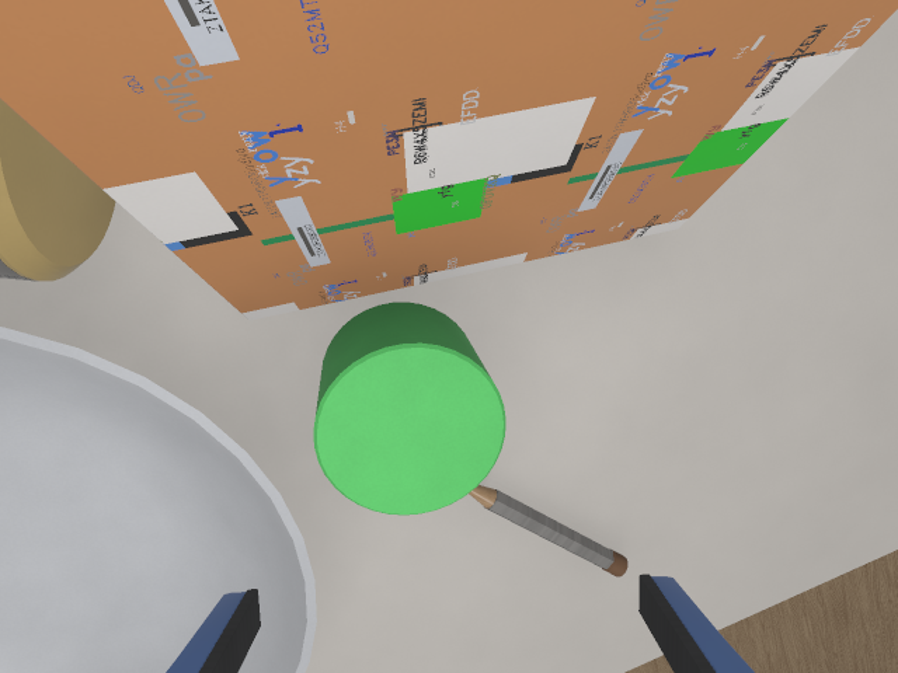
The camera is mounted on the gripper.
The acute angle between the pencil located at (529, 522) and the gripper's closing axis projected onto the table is 37 deg.
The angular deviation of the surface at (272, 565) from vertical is 44 deg.
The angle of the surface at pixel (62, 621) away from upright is 90 deg.
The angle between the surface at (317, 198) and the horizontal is 56 deg.
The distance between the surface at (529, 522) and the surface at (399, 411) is 9.3 cm.
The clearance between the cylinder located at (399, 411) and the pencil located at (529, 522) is 1.8 cm.
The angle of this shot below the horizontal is 69 deg.
